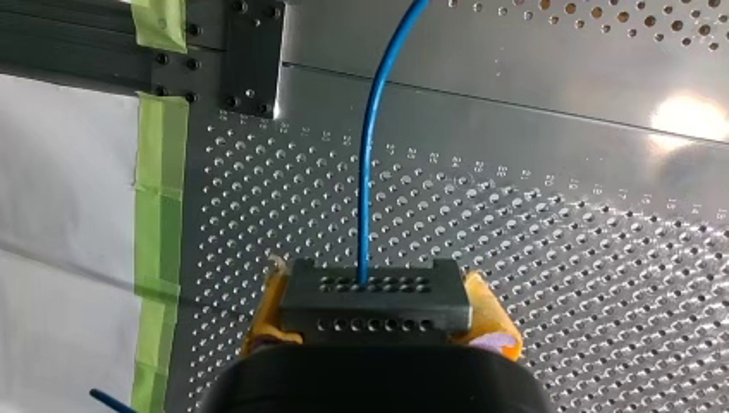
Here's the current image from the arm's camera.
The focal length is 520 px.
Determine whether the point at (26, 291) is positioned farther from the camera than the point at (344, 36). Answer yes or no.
Yes.

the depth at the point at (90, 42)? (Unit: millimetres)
Approx. 489 mm.

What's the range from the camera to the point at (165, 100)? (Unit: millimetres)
Approx. 487 mm.

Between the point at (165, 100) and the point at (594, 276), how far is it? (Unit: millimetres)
Approx. 423 mm.

